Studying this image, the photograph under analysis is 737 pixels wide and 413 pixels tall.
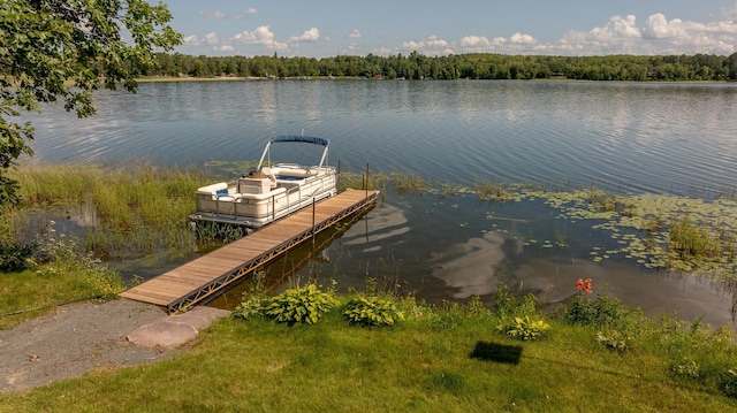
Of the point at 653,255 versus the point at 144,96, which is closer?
the point at 653,255

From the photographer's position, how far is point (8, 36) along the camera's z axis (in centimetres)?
775

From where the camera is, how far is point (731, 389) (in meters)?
7.36

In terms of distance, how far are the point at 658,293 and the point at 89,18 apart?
1614 centimetres

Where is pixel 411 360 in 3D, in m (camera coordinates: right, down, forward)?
(0.74, 2.66, 8.24)

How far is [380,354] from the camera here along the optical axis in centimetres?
842

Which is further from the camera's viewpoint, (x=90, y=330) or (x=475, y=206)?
(x=475, y=206)

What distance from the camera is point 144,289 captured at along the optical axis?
11.7 metres

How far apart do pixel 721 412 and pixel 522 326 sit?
3.23 m

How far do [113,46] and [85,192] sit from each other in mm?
14152

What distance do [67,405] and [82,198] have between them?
17157mm

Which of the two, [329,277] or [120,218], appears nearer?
[329,277]

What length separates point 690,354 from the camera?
8.49m

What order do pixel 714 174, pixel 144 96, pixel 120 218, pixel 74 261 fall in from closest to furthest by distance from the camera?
1. pixel 74 261
2. pixel 120 218
3. pixel 714 174
4. pixel 144 96

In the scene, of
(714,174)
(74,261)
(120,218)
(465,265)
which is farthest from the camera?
(714,174)

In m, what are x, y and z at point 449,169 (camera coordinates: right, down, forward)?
(4.94, -2.24, 29.14)

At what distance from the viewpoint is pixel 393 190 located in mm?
25125

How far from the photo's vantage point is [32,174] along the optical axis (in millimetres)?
23109

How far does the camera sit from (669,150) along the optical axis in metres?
34.3

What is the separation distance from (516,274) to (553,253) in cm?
244

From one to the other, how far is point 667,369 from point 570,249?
9.48 m

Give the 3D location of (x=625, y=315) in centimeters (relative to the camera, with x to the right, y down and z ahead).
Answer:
(564, 240, 1049)

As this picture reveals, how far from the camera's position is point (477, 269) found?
1549 centimetres
